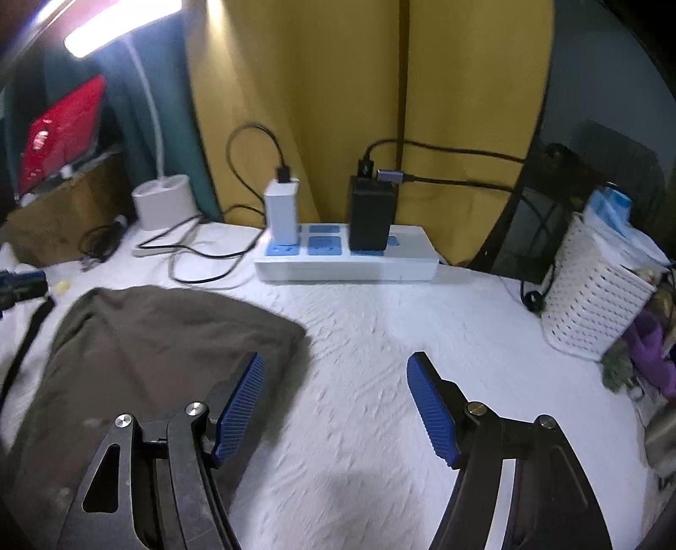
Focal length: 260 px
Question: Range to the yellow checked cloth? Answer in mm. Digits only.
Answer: no yellow checked cloth in view

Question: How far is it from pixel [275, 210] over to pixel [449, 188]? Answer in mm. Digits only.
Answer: 169

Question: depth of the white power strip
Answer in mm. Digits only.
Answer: 245

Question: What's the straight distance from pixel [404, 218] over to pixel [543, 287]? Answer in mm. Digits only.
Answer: 186

